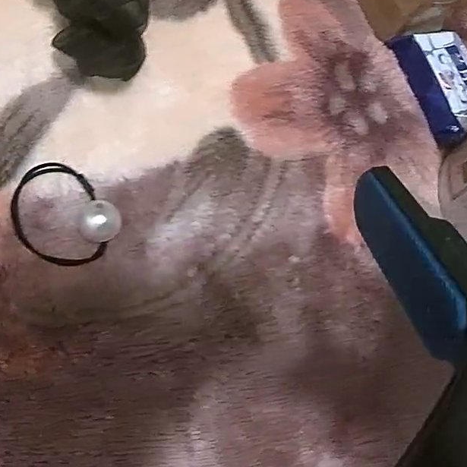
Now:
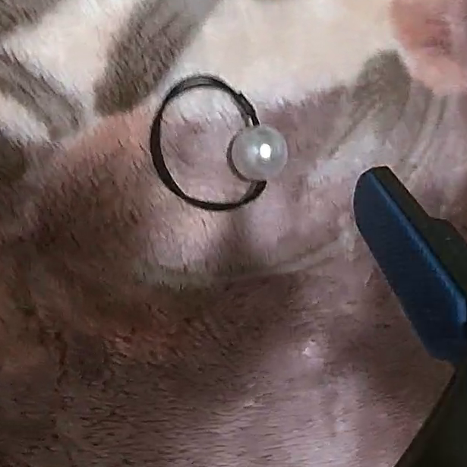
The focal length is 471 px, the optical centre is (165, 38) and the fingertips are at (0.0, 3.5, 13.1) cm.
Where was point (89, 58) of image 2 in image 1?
out of view
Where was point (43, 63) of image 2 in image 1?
out of view
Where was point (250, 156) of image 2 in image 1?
[89, 225]
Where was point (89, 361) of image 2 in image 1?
out of view
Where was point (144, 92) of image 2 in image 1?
[6, 178]
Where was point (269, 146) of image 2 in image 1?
[103, 217]
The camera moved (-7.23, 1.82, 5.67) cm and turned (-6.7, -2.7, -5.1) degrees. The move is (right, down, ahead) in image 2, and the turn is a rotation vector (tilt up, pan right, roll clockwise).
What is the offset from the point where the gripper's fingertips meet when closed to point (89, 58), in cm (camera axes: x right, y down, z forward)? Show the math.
In image 1: out of view, so can't triangulate
Depth ≈ 19.1 cm
Right of the camera = (x - centre x) · depth / focal length = (89 - 165) · 19.1 / 471 = -3.1 cm
Down from the camera = (y - centre y) · depth / focal length = (58 - 38) · 19.1 / 471 = 0.8 cm
From the fingertips = (right, down, depth) - fingertips = (-3.1, 0.8, 19.1) - (0.0, 3.5, 13.1) = (-3.1, -2.7, 6.0) cm
If I closed now, would that point be between the fingertips? no
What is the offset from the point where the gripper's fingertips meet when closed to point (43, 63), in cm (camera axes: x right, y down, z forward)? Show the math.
In image 1: out of view, so can't triangulate
Depth ≈ 18.5 cm
Right of the camera = (x - centre x) · depth / focal length = (43 - 165) · 18.5 / 471 = -4.8 cm
Down from the camera = (y - centre y) · depth / focal length = (63 - 38) · 18.5 / 471 = 1.0 cm
From the fingertips = (right, down, depth) - fingertips = (-4.8, 1.0, 18.5) - (0.0, 3.5, 13.1) = (-4.8, -2.5, 5.4) cm
If I closed now, would that point be between the fingertips? no
